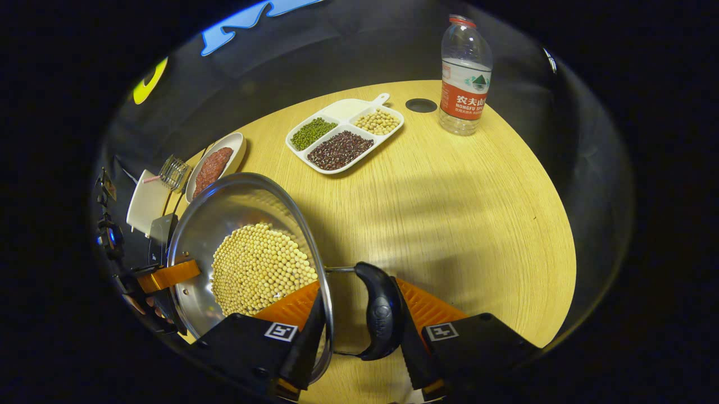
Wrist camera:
1. How far is the spot at pixel (419,97) from me, looking through this camera?
29.0 cm
2. From where this photo was taken, how far away is the spot at pixel (247,150)?
32.7 cm
3. how far between the spot at pixel (247,150) and the spot at pixel (471,249)
44.4 cm
4. From the camera, how far is the spot at pixel (274,212)?
17.5 cm
5. By how much does the camera's distance to the spot at pixel (241,304) exceed its distance to the spot at pixel (374,343)?
8.0 cm
